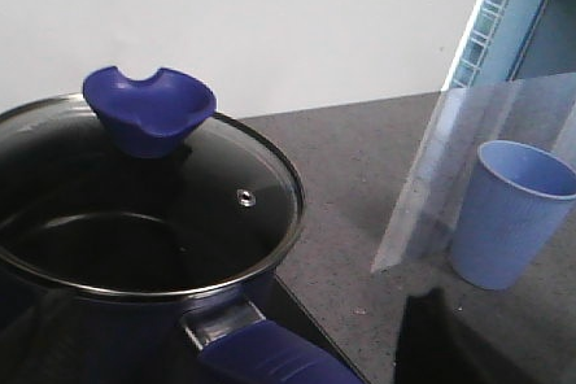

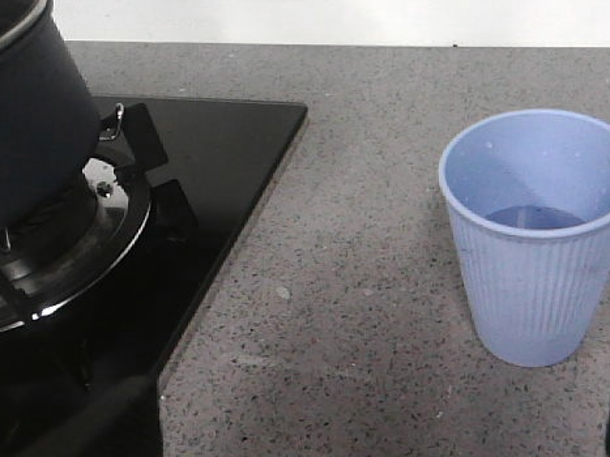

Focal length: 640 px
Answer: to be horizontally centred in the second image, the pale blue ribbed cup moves left.
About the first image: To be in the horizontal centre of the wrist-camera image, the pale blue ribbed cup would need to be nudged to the left.
